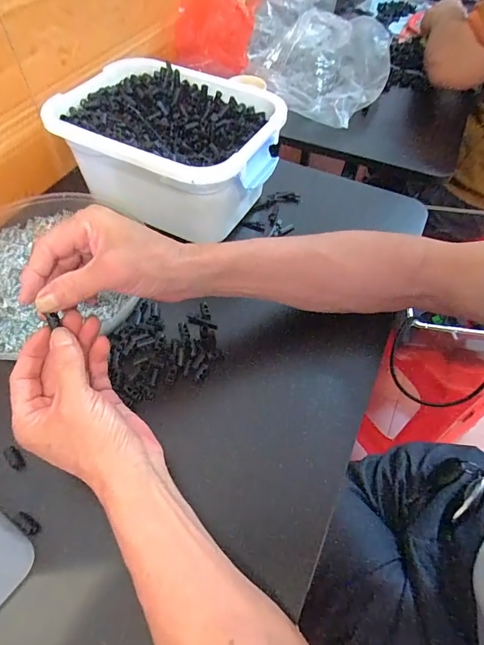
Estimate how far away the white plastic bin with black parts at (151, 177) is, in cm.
47.4
